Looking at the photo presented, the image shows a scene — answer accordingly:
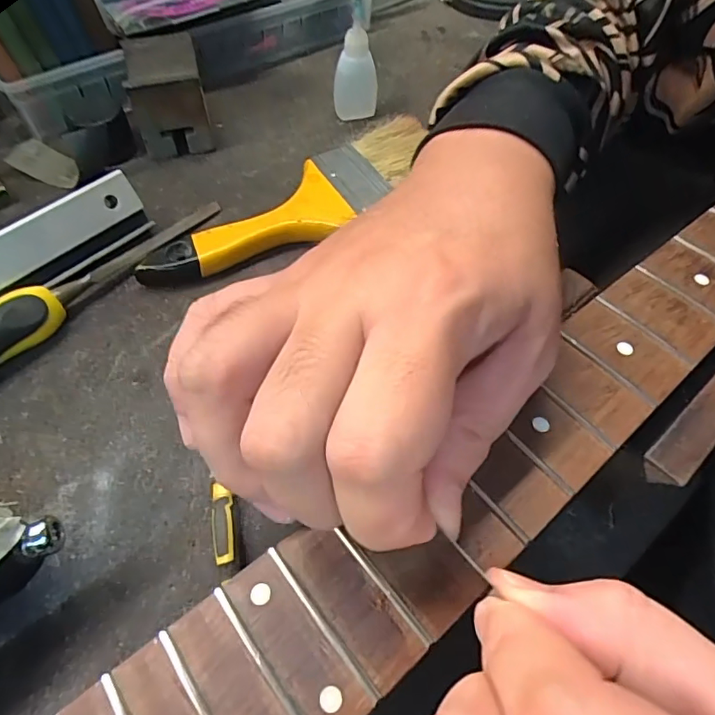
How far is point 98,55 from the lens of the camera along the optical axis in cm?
37.2

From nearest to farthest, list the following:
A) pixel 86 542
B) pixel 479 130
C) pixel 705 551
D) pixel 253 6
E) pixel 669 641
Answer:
pixel 669 641 → pixel 479 130 → pixel 86 542 → pixel 705 551 → pixel 253 6

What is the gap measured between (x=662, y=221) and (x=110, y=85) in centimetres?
42.0

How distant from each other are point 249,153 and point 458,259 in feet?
0.977

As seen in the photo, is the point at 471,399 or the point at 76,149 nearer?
the point at 471,399

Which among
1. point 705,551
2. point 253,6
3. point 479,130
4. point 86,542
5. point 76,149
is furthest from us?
point 253,6

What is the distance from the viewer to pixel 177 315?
0.297 m

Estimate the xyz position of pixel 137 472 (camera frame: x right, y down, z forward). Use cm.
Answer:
(-10.7, 5.6, 24.5)

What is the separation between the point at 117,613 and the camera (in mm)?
210

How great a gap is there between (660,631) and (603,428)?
74 millimetres

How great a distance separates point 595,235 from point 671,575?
8.67 inches

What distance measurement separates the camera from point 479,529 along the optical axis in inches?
6.37

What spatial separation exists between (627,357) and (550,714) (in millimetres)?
146

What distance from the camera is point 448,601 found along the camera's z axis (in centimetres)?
15.0

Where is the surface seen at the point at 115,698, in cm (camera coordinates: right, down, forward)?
(-6.4, 9.1, 13.4)

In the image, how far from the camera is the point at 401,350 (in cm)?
12.4

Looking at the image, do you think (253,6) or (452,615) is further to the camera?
(253,6)

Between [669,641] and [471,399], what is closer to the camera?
[669,641]

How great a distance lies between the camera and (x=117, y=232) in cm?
31.4

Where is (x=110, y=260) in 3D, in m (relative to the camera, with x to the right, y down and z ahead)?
(-0.150, -0.059, 0.308)

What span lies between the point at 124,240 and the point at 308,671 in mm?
272

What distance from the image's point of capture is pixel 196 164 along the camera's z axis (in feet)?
1.246

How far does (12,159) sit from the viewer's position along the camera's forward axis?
1.191 ft
